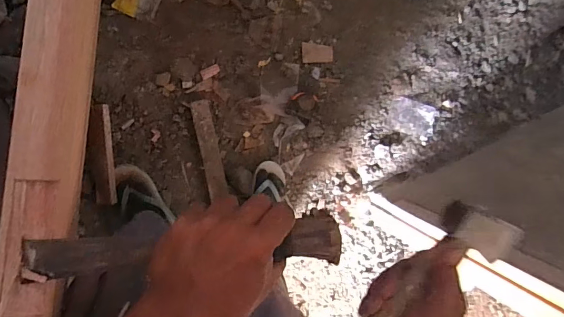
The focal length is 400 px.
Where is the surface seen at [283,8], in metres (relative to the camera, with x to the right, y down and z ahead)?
(0.004, -0.430, 1.105)

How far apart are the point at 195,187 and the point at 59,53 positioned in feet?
2.736

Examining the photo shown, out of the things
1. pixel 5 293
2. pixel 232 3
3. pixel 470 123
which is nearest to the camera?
pixel 5 293

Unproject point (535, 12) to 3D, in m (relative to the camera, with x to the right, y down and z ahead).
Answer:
(0.792, -0.460, 1.231)

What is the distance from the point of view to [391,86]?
118.5cm

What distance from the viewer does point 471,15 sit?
1198 millimetres

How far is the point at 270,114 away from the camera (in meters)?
1.148

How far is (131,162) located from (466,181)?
0.867 meters

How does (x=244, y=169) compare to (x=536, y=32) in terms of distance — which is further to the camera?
(x=536, y=32)

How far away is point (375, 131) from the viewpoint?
1.182 meters

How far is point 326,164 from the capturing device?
1182 millimetres

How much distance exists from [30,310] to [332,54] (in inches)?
39.59

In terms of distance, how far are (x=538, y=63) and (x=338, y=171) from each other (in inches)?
28.72

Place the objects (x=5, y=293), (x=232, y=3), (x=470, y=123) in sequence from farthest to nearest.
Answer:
(x=470, y=123)
(x=232, y=3)
(x=5, y=293)

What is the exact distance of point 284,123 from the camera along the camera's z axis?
1.157m

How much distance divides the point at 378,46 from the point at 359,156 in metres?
0.330

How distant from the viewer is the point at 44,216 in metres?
0.296

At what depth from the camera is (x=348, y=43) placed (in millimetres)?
1145

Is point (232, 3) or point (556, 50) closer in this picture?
point (232, 3)

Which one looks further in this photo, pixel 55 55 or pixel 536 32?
pixel 536 32

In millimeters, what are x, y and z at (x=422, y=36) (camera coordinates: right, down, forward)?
(418, -367, 1167)

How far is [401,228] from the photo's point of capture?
3.887 ft

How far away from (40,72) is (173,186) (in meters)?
0.834
